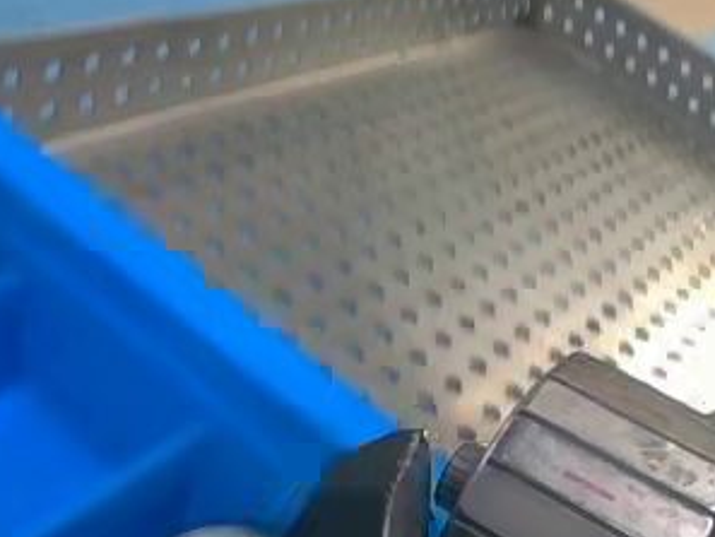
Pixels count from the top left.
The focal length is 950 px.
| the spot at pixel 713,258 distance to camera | 405 millimetres |
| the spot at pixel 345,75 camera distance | 430 millimetres |
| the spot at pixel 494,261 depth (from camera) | 347 millimetres |
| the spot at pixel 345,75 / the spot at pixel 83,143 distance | 139 millimetres |
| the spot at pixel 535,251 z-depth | 360 millimetres |
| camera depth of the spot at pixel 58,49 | 308 millimetres |
